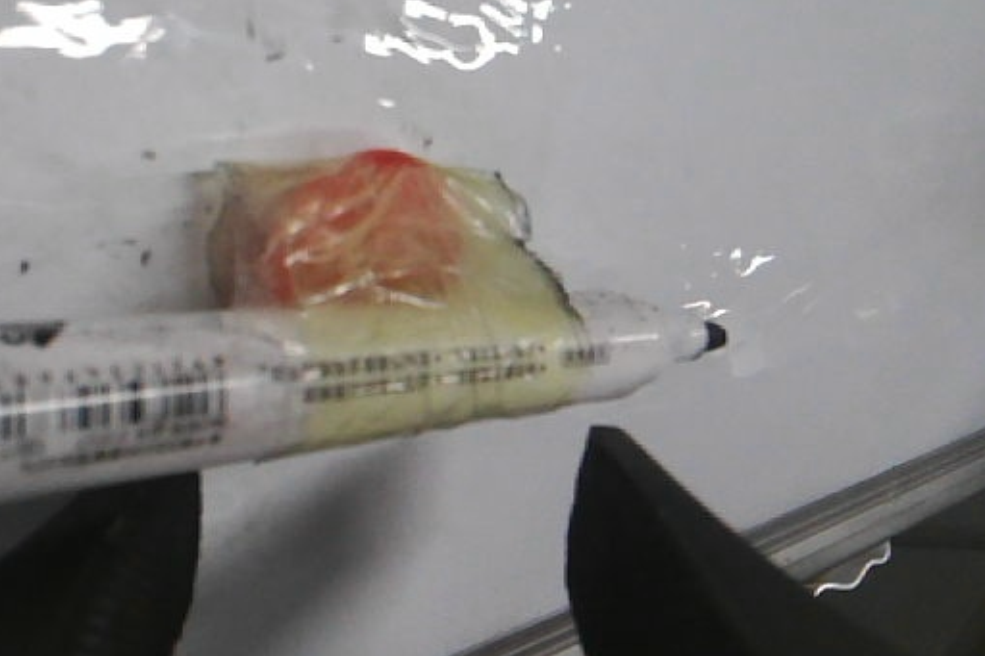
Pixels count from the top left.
Q: Are my jaws positioned on the left of the whiteboard @ (50, 8)?
[a] Yes
[b] No
A: [b] No
Q: In the camera frame, which vertical direction should the end effector take to reach the whiteboard @ (50, 8): down or up?
[a] up
[b] down
A: [a] up
